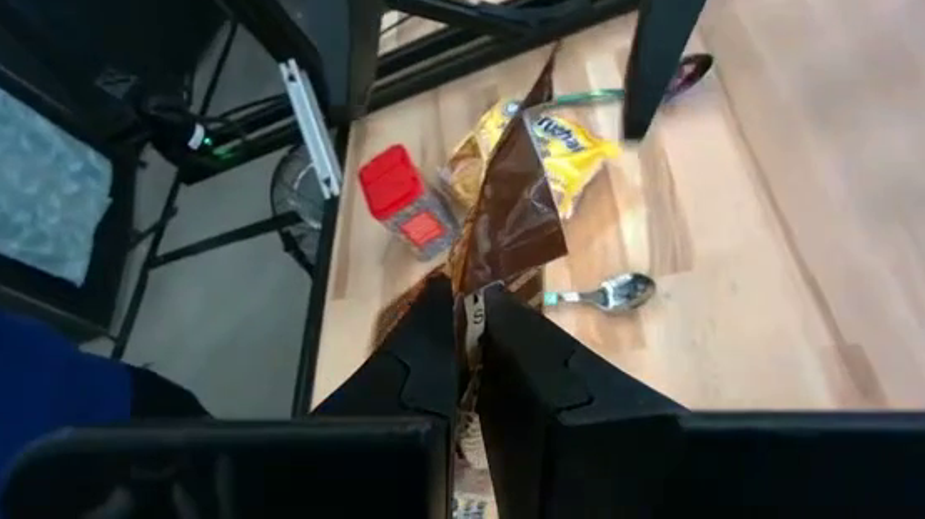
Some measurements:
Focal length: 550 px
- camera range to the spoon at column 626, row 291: 366 mm
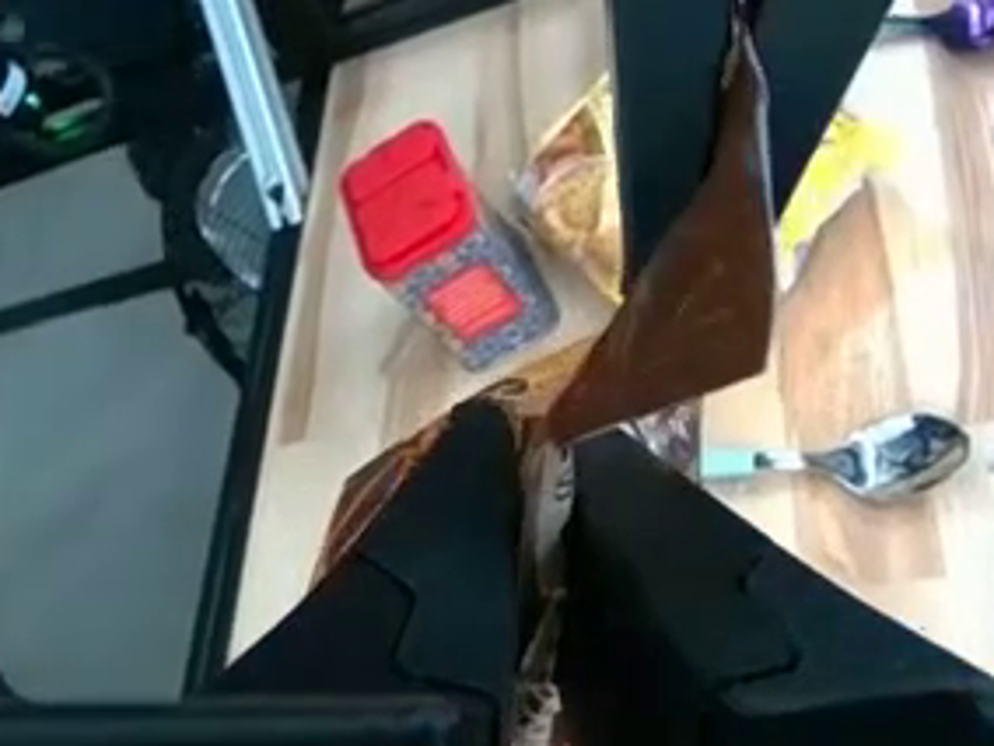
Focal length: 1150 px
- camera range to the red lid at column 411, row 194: 430 mm
